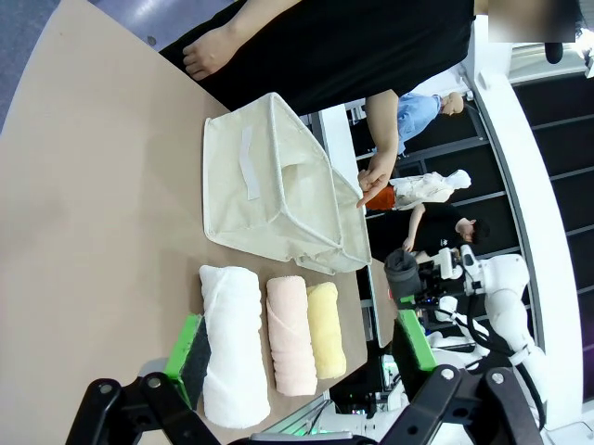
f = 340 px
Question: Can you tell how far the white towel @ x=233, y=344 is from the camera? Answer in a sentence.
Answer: The depth is 0.388 m.

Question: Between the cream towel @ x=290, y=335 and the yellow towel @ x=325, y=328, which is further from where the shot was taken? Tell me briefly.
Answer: Looks like the yellow towel.

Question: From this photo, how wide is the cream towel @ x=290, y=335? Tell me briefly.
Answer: Around 0.075 m, I'd say.

